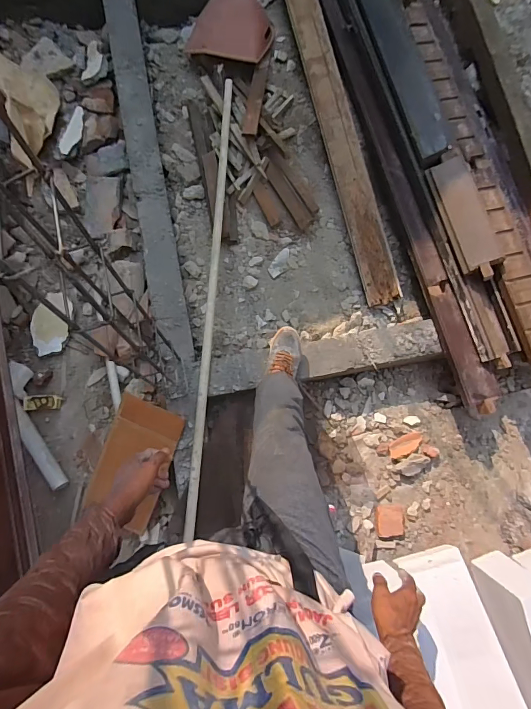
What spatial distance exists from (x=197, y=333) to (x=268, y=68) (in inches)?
52.49

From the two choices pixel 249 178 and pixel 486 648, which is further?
pixel 249 178

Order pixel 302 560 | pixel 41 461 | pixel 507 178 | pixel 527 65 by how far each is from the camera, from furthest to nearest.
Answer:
pixel 527 65, pixel 507 178, pixel 41 461, pixel 302 560

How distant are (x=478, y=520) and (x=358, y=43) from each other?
2054mm

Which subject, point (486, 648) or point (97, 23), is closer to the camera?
point (486, 648)

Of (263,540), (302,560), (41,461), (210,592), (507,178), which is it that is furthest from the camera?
(507,178)

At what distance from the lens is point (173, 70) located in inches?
72.04

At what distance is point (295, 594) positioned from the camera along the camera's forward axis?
0.37 metres

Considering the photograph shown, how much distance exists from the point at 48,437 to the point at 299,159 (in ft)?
5.23

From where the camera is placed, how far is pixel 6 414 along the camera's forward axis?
45.82 inches

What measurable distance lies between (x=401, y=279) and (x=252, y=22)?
1.35 metres

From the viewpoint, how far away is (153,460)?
608 millimetres

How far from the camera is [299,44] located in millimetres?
1765

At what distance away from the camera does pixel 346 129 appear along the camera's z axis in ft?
5.42

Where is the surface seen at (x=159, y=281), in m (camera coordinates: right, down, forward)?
(-0.395, -0.270, 1.424)

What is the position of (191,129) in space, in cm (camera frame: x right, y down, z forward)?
(-34.0, -103.4, 176.5)

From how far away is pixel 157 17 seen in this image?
1.96 meters

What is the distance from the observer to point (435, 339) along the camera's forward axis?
1.47 m

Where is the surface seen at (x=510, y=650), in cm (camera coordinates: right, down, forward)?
(73.5, 88.9, 117.1)

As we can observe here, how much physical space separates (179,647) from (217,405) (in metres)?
1.32

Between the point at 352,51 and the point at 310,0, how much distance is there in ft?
1.17

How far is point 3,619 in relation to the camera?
1.190ft

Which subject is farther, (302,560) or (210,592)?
(302,560)
